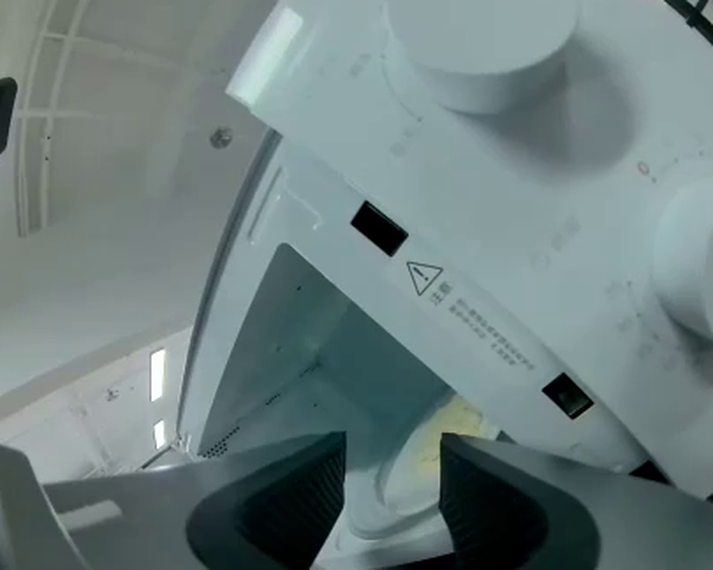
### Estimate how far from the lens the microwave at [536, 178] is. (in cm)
approximately 4.8 centimetres

